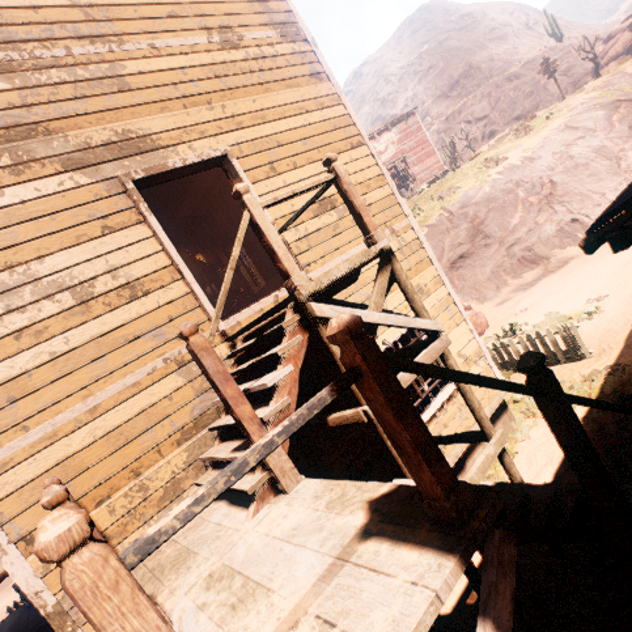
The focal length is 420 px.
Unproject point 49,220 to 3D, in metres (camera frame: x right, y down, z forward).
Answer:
(-3.09, -1.08, 5.06)

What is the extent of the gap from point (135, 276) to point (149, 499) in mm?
2700

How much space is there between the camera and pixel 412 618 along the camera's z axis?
63.0 inches

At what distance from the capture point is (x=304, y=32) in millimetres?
8387

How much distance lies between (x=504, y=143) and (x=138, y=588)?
110 ft

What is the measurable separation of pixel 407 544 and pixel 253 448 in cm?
107

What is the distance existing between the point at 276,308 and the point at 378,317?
1109mm

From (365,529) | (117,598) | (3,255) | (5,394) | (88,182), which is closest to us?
(117,598)

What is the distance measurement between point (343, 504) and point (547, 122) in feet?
103

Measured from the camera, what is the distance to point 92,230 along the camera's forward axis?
527 centimetres

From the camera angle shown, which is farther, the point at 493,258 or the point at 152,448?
the point at 493,258

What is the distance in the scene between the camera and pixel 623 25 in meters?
40.0

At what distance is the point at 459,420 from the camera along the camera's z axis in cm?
774

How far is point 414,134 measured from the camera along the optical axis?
4001 cm

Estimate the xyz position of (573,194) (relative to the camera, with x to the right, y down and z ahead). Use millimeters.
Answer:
(13129, -6090, 21686)

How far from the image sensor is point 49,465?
430cm

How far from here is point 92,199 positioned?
212 inches

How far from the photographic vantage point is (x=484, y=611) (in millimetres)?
1879

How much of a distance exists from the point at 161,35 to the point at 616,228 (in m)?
6.69

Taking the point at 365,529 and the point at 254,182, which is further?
the point at 254,182

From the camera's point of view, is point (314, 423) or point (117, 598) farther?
point (314, 423)

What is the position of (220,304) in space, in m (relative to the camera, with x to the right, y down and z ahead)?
(-0.85, -0.09, 3.77)

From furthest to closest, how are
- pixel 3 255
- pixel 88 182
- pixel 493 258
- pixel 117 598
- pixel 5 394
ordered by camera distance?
1. pixel 493 258
2. pixel 88 182
3. pixel 3 255
4. pixel 5 394
5. pixel 117 598
